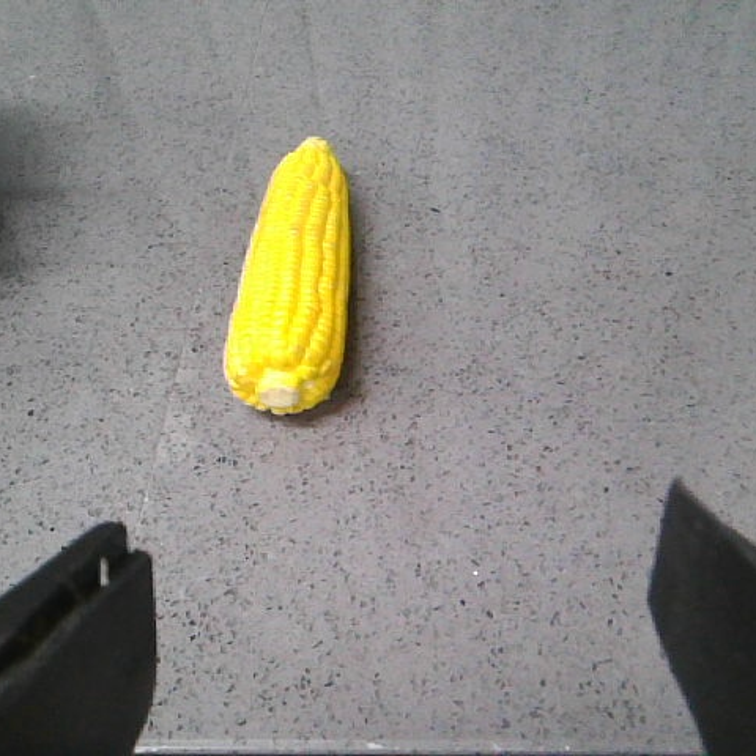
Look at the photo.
Q: I'd like to know the width of the corn @ (287, 318).
A: 0.047 m
Q: Tell me how far into the scene the corn @ (287, 318) sits, measured from the camera.
A: 0.318 m
